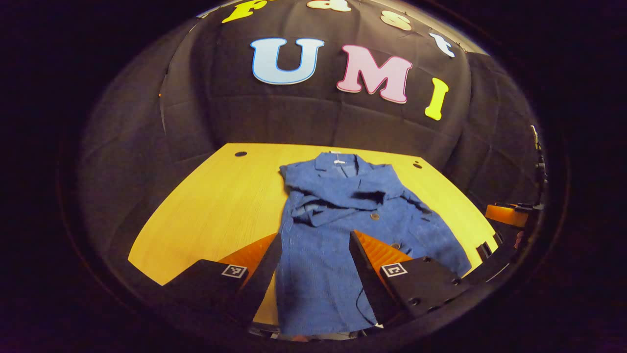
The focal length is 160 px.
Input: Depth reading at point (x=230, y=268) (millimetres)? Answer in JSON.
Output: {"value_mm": 70}
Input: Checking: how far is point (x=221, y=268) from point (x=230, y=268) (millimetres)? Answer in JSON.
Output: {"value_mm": 7}
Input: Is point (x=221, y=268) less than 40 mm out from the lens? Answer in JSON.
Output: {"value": false}
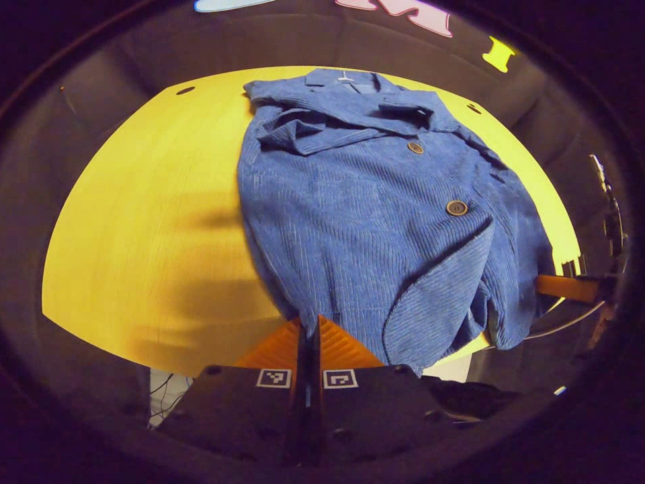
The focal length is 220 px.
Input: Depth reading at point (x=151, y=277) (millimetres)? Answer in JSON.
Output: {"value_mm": 157}
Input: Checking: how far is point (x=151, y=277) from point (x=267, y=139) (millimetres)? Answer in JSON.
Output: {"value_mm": 211}
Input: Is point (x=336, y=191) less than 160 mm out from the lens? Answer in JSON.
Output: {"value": false}
